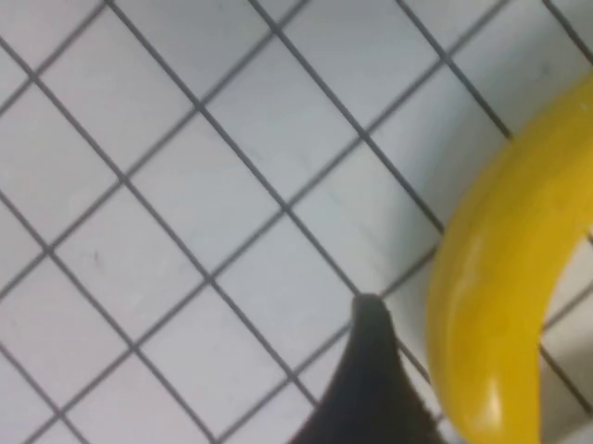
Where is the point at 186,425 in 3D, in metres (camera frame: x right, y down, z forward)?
(-0.043, 0.077, 0.225)

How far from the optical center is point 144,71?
216 millimetres

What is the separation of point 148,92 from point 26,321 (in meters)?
0.10

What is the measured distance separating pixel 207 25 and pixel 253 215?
7.4 cm

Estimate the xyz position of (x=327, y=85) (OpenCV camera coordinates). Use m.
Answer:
(0.013, -0.057, 0.216)

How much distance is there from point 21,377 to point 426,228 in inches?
6.71

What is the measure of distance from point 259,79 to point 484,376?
13.3 centimetres

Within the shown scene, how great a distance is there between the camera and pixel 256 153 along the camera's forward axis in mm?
218

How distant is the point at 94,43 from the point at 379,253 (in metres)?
0.14

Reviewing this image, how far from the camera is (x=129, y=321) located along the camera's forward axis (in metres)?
0.22

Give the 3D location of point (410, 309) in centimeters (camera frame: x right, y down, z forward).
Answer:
(4.5, 3.0, 22.0)

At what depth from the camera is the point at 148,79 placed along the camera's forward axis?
0.22 m

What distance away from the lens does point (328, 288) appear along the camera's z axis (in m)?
0.22

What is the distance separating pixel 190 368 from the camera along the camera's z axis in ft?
0.73

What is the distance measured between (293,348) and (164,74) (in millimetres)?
118

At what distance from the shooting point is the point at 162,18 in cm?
21.5

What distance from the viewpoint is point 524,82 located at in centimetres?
21.5

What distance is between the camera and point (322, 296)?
221 mm
